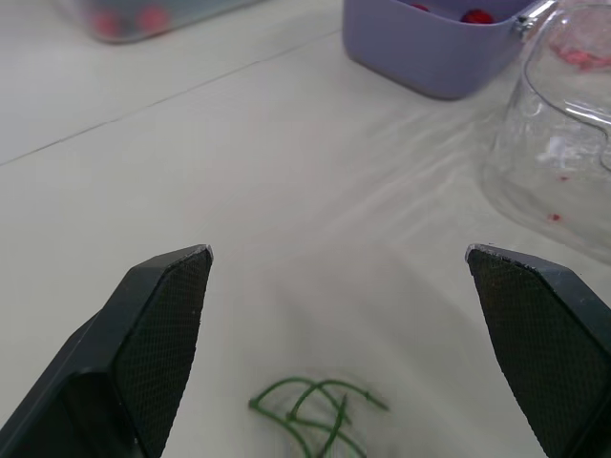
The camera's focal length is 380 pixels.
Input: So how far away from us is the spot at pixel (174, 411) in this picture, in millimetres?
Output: It's about 72 mm away.
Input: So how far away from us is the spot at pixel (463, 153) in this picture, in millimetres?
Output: It's about 261 mm away.
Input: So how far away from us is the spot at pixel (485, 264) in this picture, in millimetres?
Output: It's about 91 mm away.
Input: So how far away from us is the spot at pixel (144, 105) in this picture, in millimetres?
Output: It's about 289 mm away.
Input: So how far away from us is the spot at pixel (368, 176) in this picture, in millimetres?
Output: It's about 246 mm away.
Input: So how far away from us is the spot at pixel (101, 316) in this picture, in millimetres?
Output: It's about 62 mm away.
